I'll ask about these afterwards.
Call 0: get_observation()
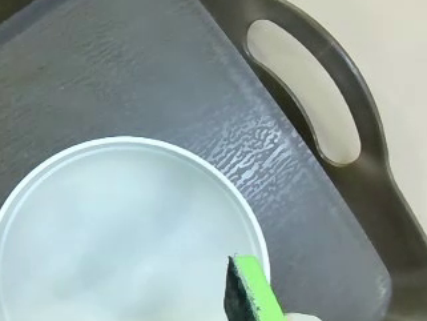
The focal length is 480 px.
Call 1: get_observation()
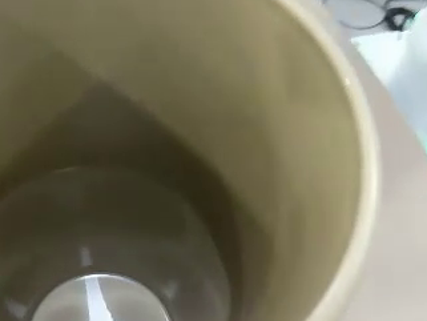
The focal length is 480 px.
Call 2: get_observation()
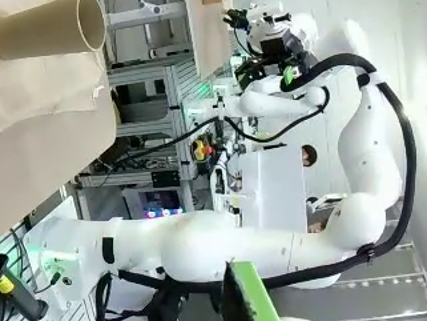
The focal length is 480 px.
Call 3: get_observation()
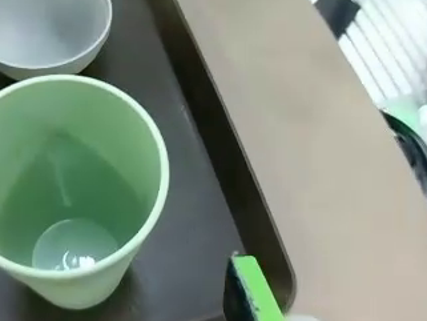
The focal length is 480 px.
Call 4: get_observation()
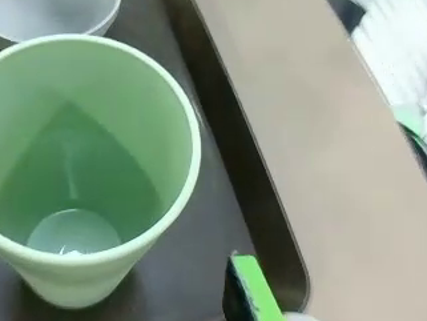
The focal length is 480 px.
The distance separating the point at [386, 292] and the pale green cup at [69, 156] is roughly 25 cm.
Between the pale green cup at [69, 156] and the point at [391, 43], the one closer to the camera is the pale green cup at [69, 156].
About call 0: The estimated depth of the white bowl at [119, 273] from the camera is 22 cm.
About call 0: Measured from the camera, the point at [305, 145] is 25 cm away.
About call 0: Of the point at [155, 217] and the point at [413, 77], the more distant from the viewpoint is the point at [413, 77].
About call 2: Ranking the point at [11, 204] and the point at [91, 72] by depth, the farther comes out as the point at [91, 72].
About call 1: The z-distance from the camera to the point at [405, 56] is 58 cm.
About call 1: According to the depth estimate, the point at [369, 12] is 196 cm from the camera.
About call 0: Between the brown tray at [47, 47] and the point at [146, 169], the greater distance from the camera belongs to the brown tray at [47, 47].
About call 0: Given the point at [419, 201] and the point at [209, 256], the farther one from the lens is the point at [419, 201].
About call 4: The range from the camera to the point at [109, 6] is 35 cm.
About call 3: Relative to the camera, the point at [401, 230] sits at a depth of 39 cm.
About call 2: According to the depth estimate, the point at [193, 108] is 259 cm from the camera.
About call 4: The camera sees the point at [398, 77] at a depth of 66 cm.
